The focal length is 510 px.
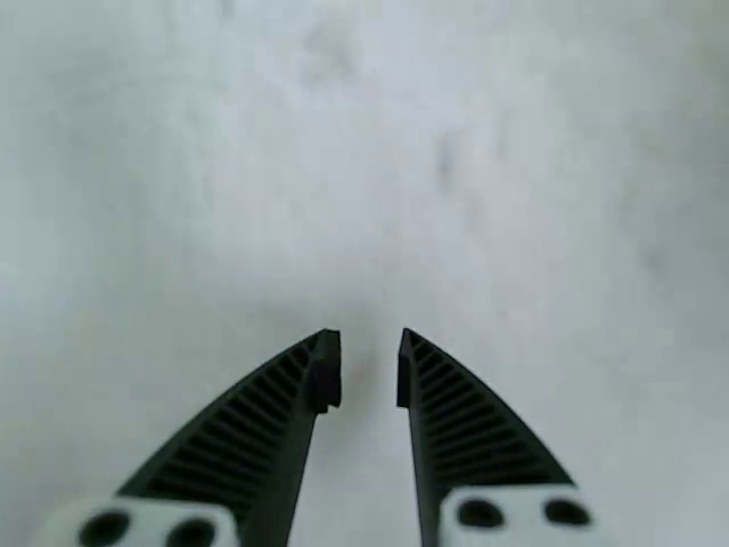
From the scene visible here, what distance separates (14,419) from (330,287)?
10.7 centimetres

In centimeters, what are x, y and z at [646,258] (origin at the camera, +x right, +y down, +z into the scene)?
(7.5, -0.4, 13.7)

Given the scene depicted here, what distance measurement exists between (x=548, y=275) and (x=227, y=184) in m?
0.096

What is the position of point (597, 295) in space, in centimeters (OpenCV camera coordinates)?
(6.2, 0.6, 13.9)

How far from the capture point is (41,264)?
15.9 centimetres

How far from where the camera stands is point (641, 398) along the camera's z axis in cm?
13.6

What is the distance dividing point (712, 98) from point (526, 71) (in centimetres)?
4.8

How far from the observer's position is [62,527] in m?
0.067

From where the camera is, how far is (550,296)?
140 mm

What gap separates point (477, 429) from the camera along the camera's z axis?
9.7 centimetres

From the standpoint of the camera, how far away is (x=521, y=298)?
141mm

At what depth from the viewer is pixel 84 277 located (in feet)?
0.520

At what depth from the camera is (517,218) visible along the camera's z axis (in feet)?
0.467

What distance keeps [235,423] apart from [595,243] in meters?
0.103

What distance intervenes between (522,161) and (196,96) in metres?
0.098

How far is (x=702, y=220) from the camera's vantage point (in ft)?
0.446

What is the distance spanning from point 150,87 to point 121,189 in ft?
0.107

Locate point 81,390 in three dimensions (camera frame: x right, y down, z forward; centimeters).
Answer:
(-8.6, 3.6, 15.7)
